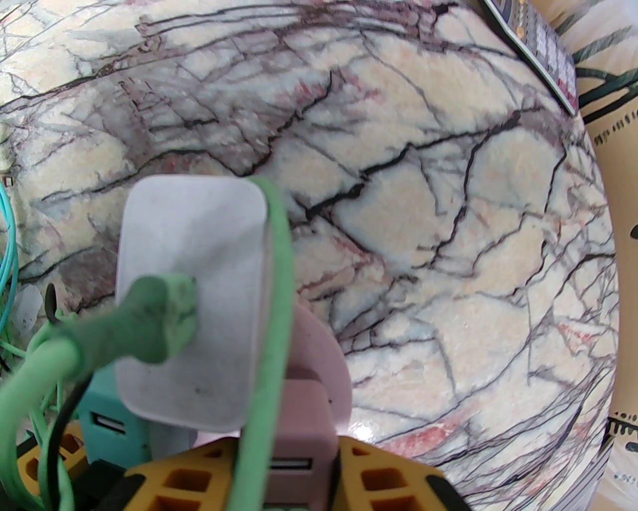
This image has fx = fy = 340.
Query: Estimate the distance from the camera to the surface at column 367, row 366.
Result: Around 166 mm
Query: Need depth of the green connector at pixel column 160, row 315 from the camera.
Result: Around 56 mm
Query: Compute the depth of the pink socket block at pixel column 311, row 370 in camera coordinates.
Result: Around 109 mm
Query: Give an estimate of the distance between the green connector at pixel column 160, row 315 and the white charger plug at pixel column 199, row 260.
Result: Around 14 mm
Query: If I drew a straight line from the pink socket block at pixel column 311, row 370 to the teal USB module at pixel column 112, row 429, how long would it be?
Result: Around 68 mm
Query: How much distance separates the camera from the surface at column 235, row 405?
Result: Around 64 mm
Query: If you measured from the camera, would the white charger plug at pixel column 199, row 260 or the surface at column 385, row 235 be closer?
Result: The white charger plug at pixel column 199, row 260
